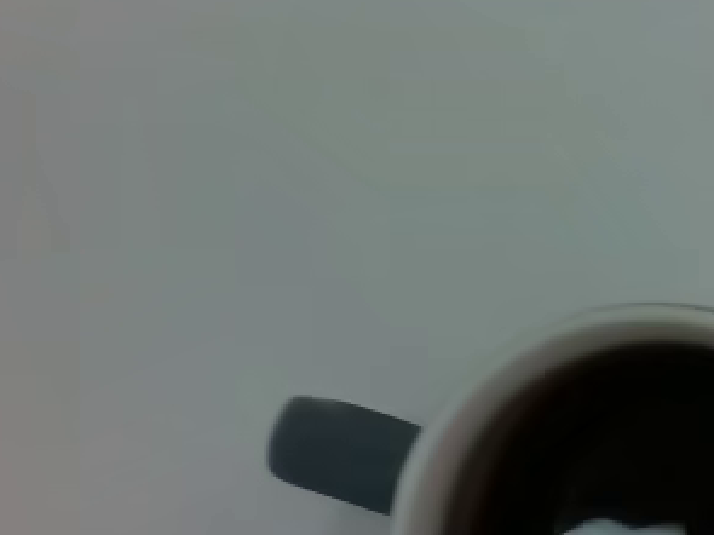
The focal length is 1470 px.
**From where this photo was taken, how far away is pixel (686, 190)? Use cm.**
32.1 cm

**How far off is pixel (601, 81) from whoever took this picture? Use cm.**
33.1 cm

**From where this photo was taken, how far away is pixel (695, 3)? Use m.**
0.328 m

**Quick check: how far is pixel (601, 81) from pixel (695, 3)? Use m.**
0.027 m

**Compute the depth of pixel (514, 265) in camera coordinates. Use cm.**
33.1 cm

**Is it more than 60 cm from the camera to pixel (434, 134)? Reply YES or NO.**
NO

